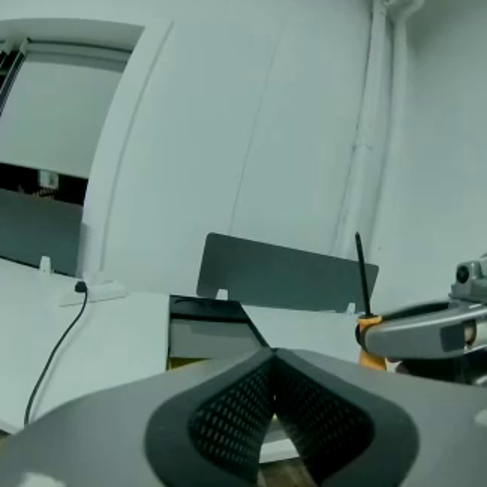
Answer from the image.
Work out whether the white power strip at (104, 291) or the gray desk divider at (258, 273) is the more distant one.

The gray desk divider

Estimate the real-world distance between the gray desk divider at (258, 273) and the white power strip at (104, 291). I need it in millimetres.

About 518 mm

